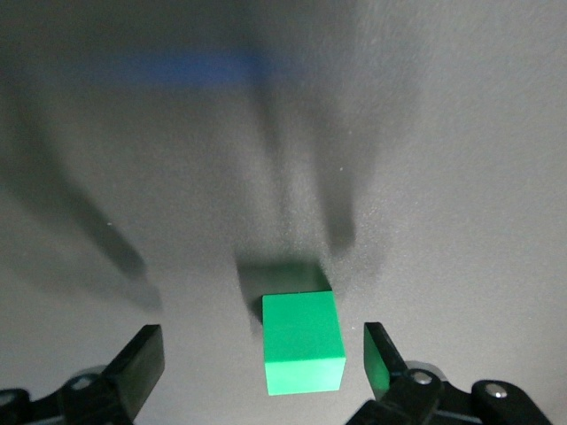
Operator: Not the length, the width: how wide is the green cube?
A. 0.9 cm
B. 3.5 cm
C. 0.4 cm
D. 1.7 cm
Robot: B
Operator: Tell me the distance from the viewpoint to the green cube.
A. 30.7 cm
B. 15.0 cm
C. 63.0 cm
Robot: B
